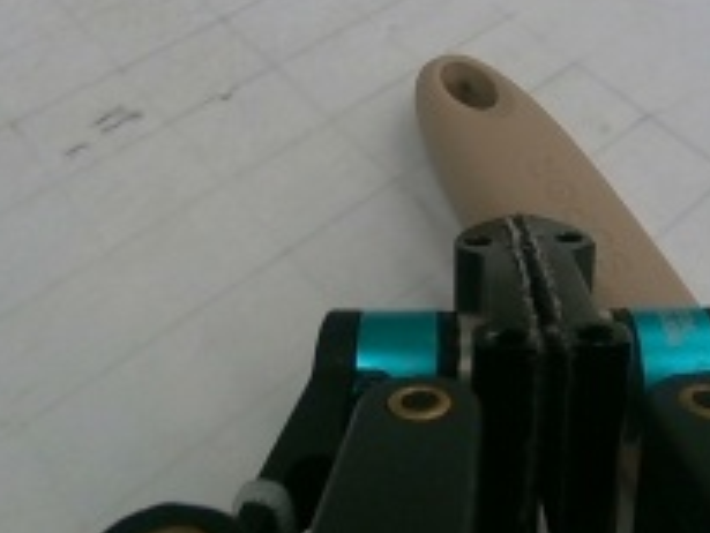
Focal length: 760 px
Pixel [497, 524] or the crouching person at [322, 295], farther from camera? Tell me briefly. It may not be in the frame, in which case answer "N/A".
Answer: N/A
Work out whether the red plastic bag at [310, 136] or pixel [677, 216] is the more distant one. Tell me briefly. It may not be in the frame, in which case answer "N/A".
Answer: N/A
Do you see a wooden handle anywhere?
Answer: yes
